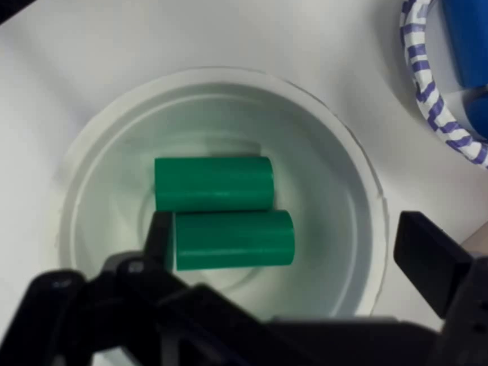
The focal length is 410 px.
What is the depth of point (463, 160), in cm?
26.5
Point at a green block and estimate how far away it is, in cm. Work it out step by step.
Pixel: (234, 239)
Opposite edges: (233, 213), (235, 267)
Apparent span = √((235 - 233)² + (267 - 213)²) = 54 px
Actual span ≈ 2.8 cm
Depth = focal length × actual span / apparent span = 410 × 2.8 / 54 = 21.3 cm
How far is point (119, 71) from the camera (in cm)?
23.5
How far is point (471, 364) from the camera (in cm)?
7.3
